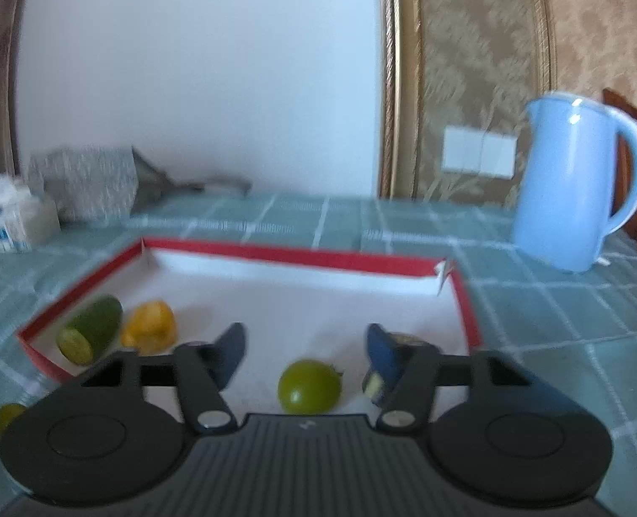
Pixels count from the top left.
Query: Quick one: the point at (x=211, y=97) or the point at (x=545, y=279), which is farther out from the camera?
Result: point at (x=211, y=97)
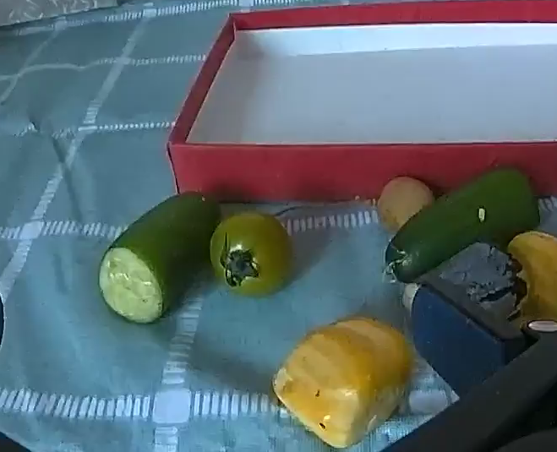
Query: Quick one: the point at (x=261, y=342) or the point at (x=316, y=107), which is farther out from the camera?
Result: point at (x=316, y=107)
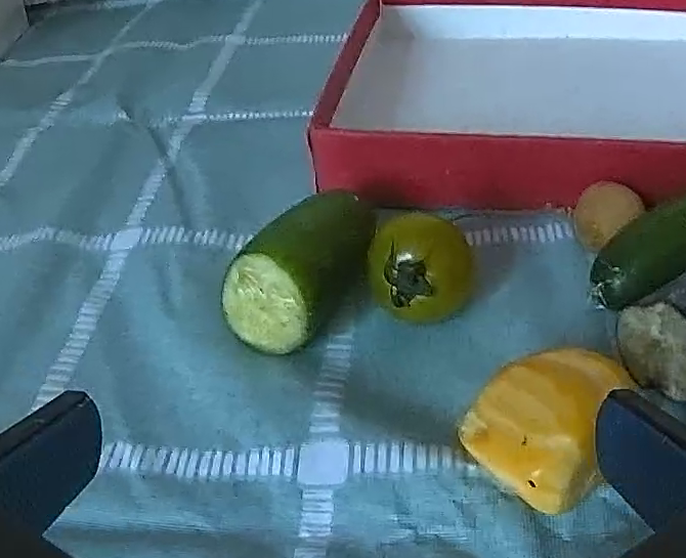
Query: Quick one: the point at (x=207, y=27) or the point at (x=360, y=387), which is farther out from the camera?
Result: point at (x=207, y=27)
